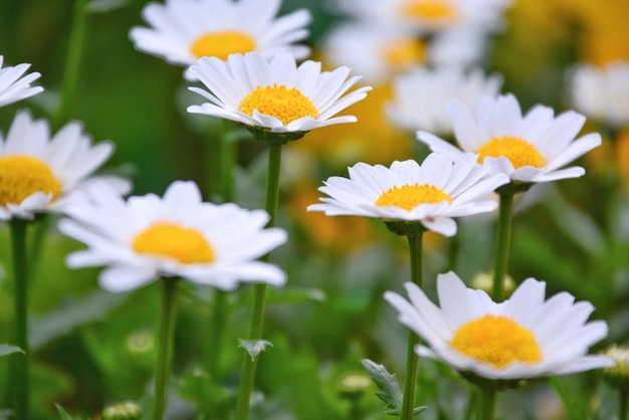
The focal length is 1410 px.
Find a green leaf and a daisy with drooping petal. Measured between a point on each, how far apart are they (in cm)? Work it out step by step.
Green leaf: pixel (72, 317), depth ~ 32.2 cm
Daisy with drooping petal: pixel (503, 331), depth ~ 22.3 cm
Difference across the image ~ 8.6 cm
Depth difference = 32.2 - 22.3 = 9.9 cm
Distance = sqrt(difference across the image**2 + depth difference**2) = sqrt(8.6**2 + 9.9**2) = 13.1 cm
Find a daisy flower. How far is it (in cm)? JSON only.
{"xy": [170, 239], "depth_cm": 21.5}
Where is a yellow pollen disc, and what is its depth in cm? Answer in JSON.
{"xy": [496, 342], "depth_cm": 22.0}
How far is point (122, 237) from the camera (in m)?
0.213
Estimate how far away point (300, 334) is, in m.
0.368
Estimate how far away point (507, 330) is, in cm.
22.4
